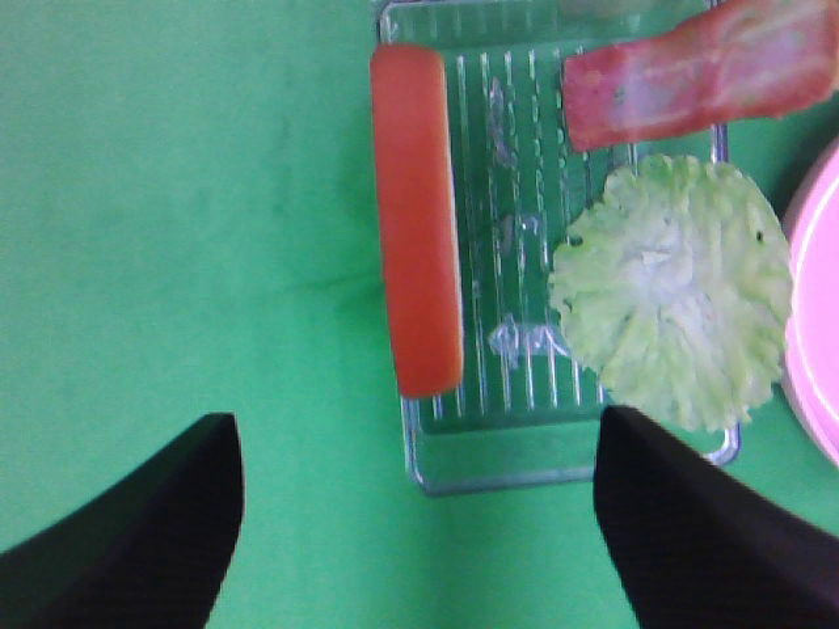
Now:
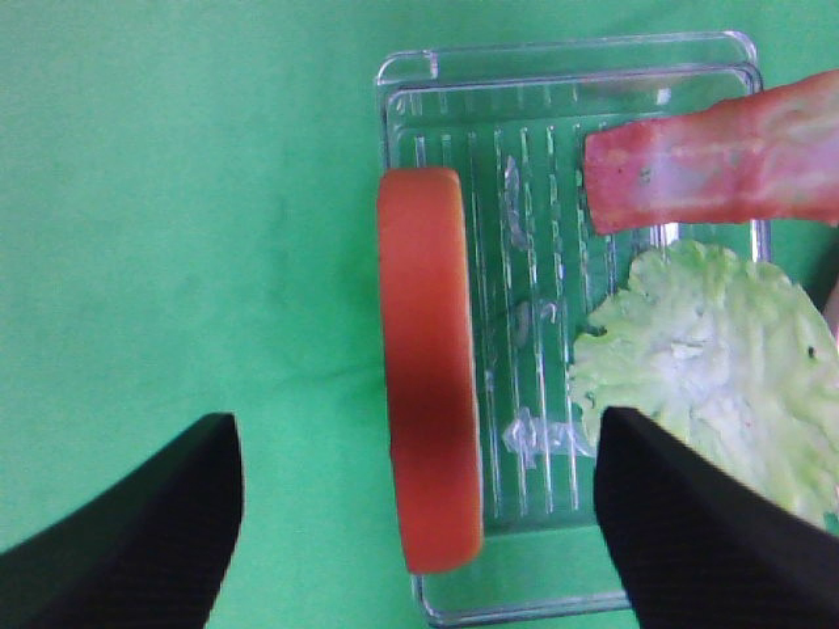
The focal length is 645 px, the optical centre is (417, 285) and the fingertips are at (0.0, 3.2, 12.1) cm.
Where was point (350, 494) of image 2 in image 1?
[349, 392]
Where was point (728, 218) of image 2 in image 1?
[691, 128]
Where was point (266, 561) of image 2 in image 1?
[274, 454]
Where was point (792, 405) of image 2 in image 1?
[744, 289]
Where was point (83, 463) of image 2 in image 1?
[106, 364]
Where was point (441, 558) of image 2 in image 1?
[430, 381]
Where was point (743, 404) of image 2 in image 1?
[705, 299]
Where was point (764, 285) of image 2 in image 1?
[721, 182]
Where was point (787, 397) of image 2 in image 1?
[740, 283]
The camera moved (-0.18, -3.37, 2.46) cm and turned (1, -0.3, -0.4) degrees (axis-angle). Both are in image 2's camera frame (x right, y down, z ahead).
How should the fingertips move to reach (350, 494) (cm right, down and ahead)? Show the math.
Same point in image 1: (349, 392)
Lens distortion: small
Corrected for the turn = (349, 392) rotated by (-1, 0.3, 0.4) degrees = (351, 403)
Parallax in y = 403 - 494 = -91 px
Pixels from centre = 403 - 285 = 118 px
Depth = (focal length * move down - pixels from centre * move ahead) / parallax = (645 * (-3.37) - 118 * 2.46) / (-91) = (-2173.65 - 290.28) / (-91) = -2463.93 / (-91) = 27.1 cm
Right of the camera = (x - centre x) * depth / focal length = (350 - 417) * 27.1 / 645 = -2.8 cm
Down from the camera = (y - centre y) * depth / focal length = (494 - 285) * 27.1 / 645 = 8.8 cm
From the fingertips = (right, down, depth) - fingertips = (-2.8, 8.8, 27.1) - (0.0, 3.2, 12.1) = (-2.8, 5.6, 15.0) cm
Between the fingers? no
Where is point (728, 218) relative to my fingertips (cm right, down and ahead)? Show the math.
Same point in image 1: (691, 128)
Lens distortion: small
Corrected for the turn = (691, 128) rotated by (-1, 0.3, 0.4) degrees = (695, 141)
Parallax in y = 141 - 218 = -77 px
Pixels from centre = 141 - 285 = -144 px
Depth = (focal length * move down - pixels from centre * move ahead) / parallax = (645 * (-3.37) - (-144) * 2.46) / (-77) = (-2173.65 - (-354.24)) / (-77) = -1819.41 / (-77) = 23.6 cm
Right of the camera = (x - centre x) * depth / focal length = (728 - 417) * 23.6 / 645 = 11.4 cm
Down from the camera = (y - centre y) * depth / focal length = (218 - 285) * 23.6 / 645 = -2.5 cm
From the fingertips = (right, down, depth) - fingertips = (11.4, -2.5, 23.6) - (0.0, 3.2, 12.1) = (11.4, -5.7, 11.5) cm
Between the fingers? no
